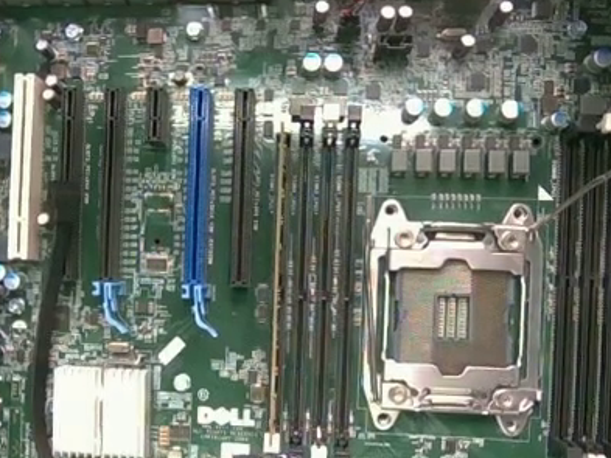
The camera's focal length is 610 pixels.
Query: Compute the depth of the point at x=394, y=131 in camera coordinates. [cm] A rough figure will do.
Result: 29
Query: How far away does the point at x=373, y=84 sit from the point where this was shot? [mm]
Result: 290
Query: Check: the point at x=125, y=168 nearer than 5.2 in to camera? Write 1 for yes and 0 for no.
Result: 0
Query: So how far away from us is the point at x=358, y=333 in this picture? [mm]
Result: 279
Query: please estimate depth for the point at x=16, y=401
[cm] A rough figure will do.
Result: 28
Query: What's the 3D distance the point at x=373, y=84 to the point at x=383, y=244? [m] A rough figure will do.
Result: 0.07
